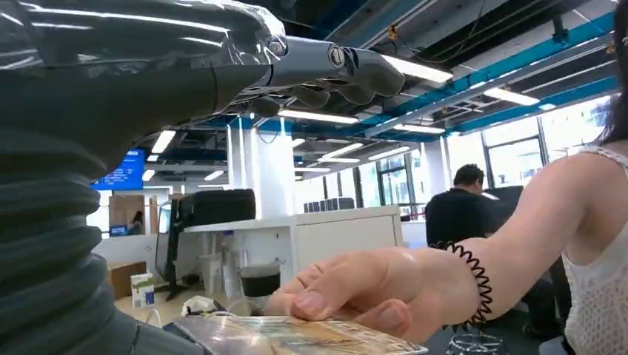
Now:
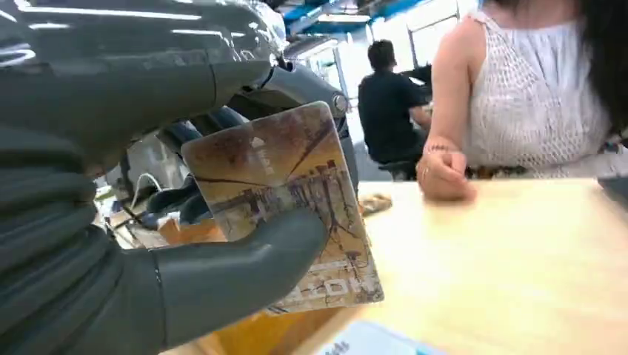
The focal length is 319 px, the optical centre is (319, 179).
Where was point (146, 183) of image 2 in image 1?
[191, 271]
